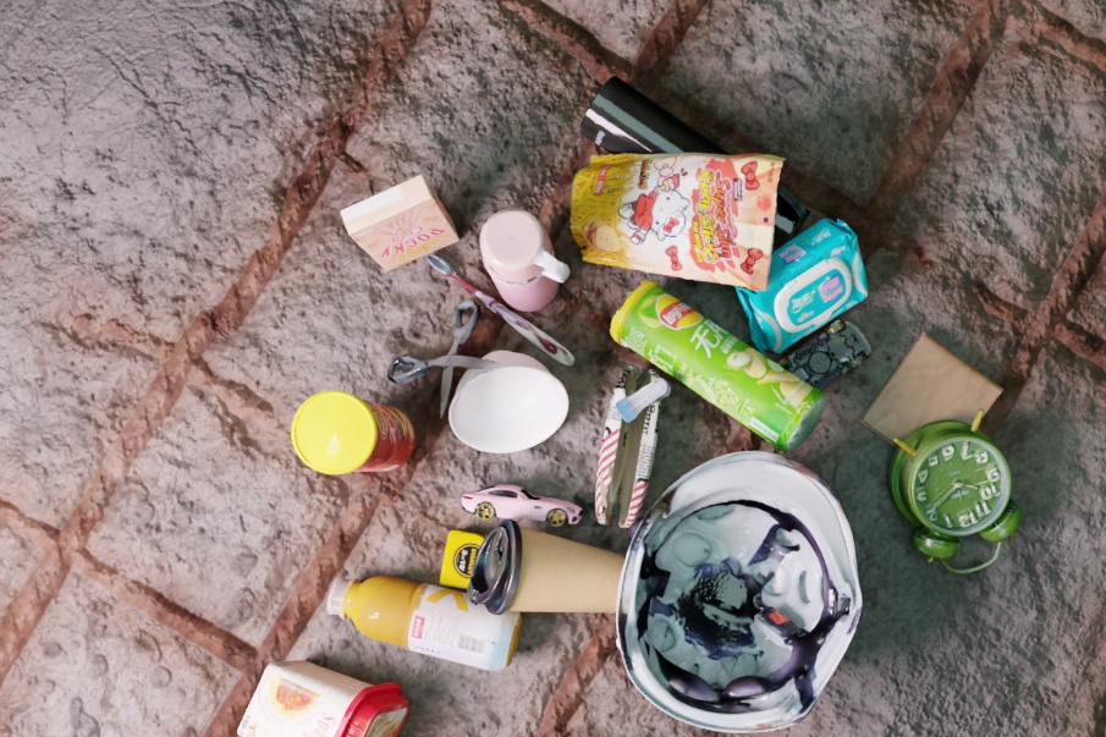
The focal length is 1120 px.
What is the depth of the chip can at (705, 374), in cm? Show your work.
Opposite edges: (623, 302), (812, 428)
Real size parallel to the image plane ≈ 22.4 cm
Apparent size = √((812 - 623)² + (428 - 302)²) = 227 px
Distance = focal length · real size / apparent size = 1120 · 22.4 / 227 = 110.5 cm
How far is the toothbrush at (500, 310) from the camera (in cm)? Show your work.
Opposite edges: (427, 256), (574, 363)
Real size parallel to the image plane ≈ 18.8 cm
Apparent size = √((574 - 427)² + (363 - 256)²) = 182 px
Distance = focal length · real size / apparent size = 1120 · 18.8 / 182 = 115.7 cm
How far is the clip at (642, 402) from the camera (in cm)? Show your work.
Opposite edges: (619, 416), (666, 380)
Real size parallel to the image plane ≈ 5.7 cm
Apparent size = √((666 - 619)² + (416 - 380)²) = 59 px
Distance = focal length · real size / apparent size = 1120 · 5.7 / 59 = 108.2 cm
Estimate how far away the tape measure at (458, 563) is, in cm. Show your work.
Opposite edges: (467, 530), (452, 588)
Real size parallel to the image plane ≈ 6.0 cm
Apparent size = √((467 - 452)² + (588 - 530)²) = 60 px
Distance = focal length · real size / apparent size = 1120 · 6.0 / 60 = 112.0 cm
